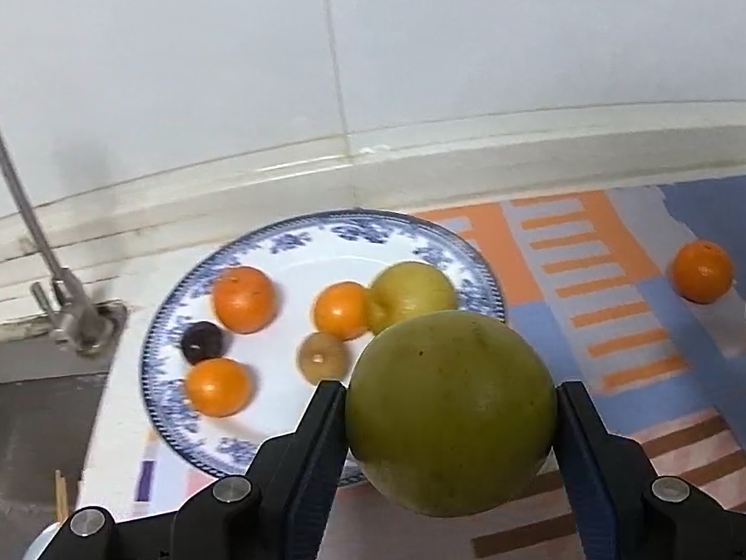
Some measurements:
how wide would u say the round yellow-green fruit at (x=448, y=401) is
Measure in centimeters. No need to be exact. 5 cm
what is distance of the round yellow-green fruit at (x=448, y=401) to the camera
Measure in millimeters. Somewhere near 99 mm.
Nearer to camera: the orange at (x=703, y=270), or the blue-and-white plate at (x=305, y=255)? It's the orange.
